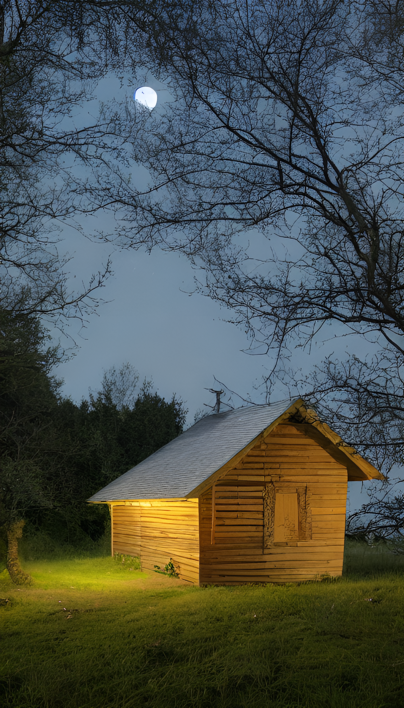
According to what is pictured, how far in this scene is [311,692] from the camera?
23.1 feet

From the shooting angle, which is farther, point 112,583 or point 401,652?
point 112,583

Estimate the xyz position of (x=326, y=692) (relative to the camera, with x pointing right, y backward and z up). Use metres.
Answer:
(1.54, -6.98, -4.18)

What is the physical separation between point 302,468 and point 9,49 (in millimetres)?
13589

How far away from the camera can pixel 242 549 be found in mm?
16016

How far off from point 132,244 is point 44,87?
277 cm

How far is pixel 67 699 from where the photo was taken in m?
6.93

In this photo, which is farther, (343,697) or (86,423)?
(86,423)

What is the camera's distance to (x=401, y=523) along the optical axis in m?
8.50

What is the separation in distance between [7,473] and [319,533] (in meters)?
9.33

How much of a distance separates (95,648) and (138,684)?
1.79 metres

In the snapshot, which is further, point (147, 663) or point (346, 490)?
point (346, 490)

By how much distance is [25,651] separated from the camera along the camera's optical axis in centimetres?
884

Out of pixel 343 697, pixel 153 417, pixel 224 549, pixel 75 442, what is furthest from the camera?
pixel 153 417

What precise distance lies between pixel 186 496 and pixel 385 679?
7.75 m

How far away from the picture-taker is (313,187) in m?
8.10

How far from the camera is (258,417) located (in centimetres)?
1902

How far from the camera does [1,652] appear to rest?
8.82 m

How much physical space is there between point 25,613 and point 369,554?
17391mm

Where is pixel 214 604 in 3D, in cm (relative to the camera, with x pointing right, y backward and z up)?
(29, -1261, -559)

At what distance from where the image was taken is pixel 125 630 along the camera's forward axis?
10.1m

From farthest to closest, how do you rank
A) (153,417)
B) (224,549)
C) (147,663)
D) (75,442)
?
(153,417) → (75,442) → (224,549) → (147,663)

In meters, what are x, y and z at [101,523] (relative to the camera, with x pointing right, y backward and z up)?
(-4.87, -27.44, -8.25)
